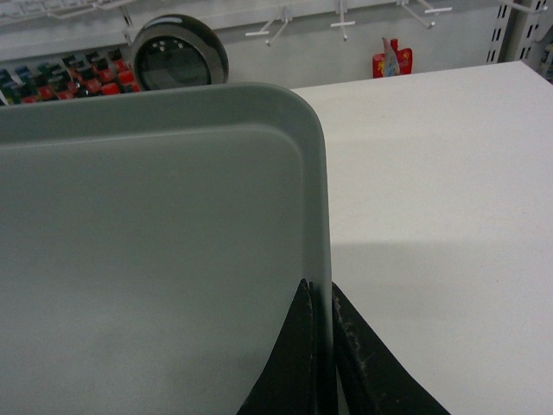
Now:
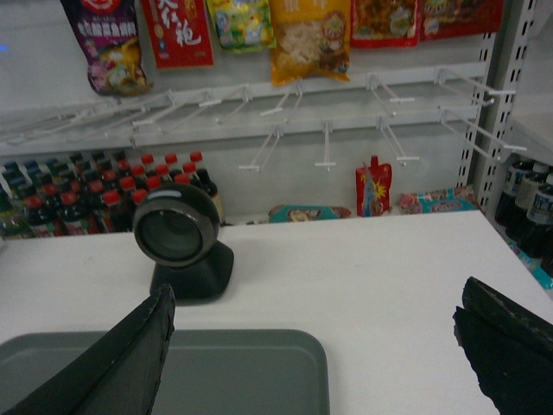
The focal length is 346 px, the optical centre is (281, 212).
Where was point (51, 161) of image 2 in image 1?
[42, 65]
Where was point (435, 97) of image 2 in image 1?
out of view
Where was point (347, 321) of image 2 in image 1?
[375, 161]
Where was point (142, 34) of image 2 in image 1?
out of view
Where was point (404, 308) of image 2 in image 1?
[438, 147]
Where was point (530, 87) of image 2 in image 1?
out of view
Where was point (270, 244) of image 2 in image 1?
hidden
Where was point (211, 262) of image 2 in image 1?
hidden
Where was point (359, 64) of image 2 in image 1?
out of view
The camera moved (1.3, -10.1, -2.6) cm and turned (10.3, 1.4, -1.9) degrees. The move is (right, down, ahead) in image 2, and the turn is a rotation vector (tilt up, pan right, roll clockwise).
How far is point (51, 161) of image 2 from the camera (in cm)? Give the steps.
In image 1: (42, 65)
Lens distortion: small
With the camera's turn undone = (42, 65) rotated by (-10.3, -1.4, 1.9) degrees = (48, 125)
Parallax in y = 125 - 161 = -36 px
Pixels from centre = 125 - 212 = -87 px
Depth = (focal length * move down - pixels from centre * move ahead) / parallax = (346 * (-10.1) - (-87) * (-2.6)) / (-36) = (-3494.6 - 226.2) / (-36) = -3720.8 / (-36) = 103.4 cm
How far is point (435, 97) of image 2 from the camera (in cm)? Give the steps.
In image 1: out of view, so can't triangulate
Estimated depth ≈ 84.8 cm
